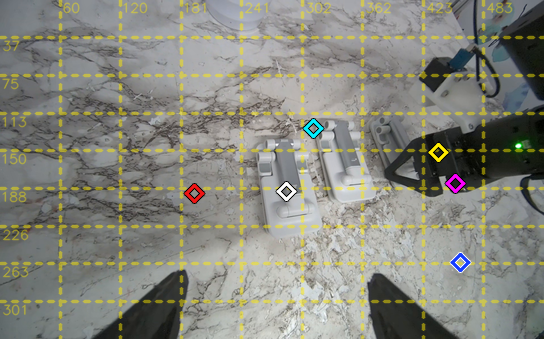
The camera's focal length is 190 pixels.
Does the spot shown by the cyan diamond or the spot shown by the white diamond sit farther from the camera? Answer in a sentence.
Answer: The spot shown by the cyan diamond lies farther out.
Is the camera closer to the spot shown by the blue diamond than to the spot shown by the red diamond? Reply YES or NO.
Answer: NO.
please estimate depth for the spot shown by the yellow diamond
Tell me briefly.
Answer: It's roughly 22.0cm from the lens.
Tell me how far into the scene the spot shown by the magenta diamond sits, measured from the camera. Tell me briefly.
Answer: About 20.8cm from the camera.
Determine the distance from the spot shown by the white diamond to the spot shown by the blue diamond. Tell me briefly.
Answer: 30.8cm
